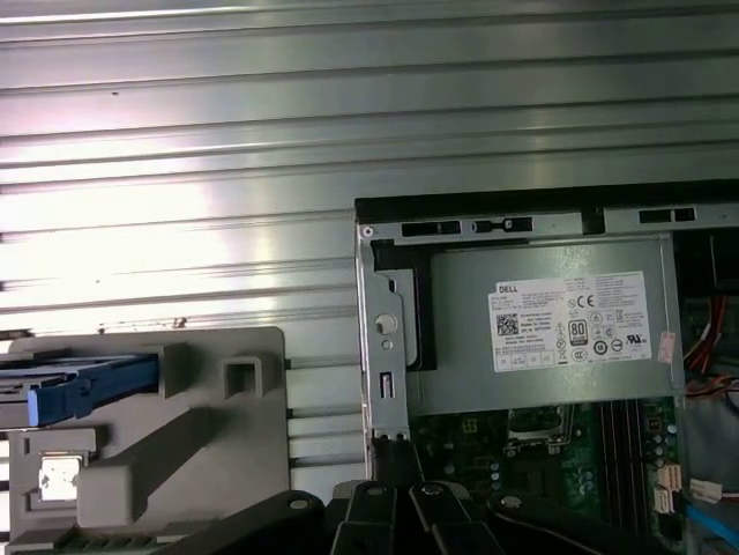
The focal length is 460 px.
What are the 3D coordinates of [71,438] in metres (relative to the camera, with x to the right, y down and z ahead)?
(-0.229, 0.119, 0.346)

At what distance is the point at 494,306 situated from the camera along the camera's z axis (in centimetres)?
21.8

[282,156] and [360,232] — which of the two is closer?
[360,232]

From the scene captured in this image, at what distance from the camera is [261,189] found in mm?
377

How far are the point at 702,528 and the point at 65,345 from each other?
527 mm

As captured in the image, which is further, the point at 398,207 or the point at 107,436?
the point at 107,436

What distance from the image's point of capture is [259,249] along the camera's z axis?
1.229 ft

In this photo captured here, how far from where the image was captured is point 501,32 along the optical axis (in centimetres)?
38.8

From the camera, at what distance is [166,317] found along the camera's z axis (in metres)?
0.371

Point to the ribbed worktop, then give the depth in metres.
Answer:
(345, 117), 0.381 metres

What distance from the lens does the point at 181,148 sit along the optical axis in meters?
0.376

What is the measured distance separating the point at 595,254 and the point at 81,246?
377 mm

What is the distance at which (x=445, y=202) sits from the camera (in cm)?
20.9

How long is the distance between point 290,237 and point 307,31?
17.5 centimetres

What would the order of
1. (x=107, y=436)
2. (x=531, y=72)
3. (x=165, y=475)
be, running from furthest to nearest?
1. (x=531, y=72)
2. (x=107, y=436)
3. (x=165, y=475)

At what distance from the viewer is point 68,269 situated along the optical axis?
37.0 centimetres

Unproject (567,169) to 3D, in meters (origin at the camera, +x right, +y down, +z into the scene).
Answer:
(0.168, -0.097, 0.385)

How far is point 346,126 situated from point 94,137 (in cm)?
21.0
